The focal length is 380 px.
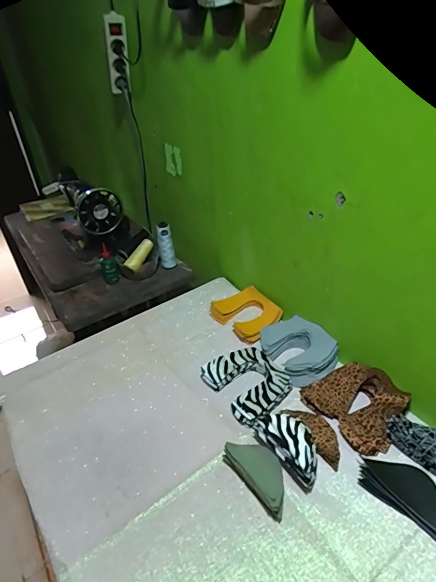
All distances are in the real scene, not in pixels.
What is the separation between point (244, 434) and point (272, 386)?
10.1cm

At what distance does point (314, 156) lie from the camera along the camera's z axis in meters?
0.613

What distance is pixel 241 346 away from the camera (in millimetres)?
827

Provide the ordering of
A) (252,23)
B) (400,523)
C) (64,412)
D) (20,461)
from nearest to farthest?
(400,523), (252,23), (20,461), (64,412)

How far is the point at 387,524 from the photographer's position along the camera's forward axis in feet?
1.752

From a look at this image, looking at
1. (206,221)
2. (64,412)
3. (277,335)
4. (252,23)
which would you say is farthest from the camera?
(206,221)

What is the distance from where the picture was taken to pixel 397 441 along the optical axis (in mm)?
614

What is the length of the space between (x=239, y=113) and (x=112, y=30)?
1.323 ft

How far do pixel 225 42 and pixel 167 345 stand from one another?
24.37 inches

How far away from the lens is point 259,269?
94.3 cm

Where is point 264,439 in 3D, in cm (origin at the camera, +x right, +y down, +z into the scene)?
(7.6, 24.1, 61.3)

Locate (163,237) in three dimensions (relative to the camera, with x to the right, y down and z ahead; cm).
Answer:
(-15.6, -15.1, 106.7)

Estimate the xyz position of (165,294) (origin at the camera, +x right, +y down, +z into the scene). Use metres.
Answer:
(-0.149, 0.011, 1.056)

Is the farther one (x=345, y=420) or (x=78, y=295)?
(x=78, y=295)

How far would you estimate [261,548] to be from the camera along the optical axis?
0.518 m

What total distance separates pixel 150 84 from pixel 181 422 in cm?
80.4

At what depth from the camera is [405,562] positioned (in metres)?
0.496

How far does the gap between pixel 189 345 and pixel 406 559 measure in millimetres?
527

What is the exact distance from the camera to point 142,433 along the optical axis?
676 millimetres

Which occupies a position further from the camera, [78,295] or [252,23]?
[78,295]

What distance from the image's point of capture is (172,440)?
66.8 cm

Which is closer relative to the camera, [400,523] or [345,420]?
[400,523]

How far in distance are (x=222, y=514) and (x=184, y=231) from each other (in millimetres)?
826
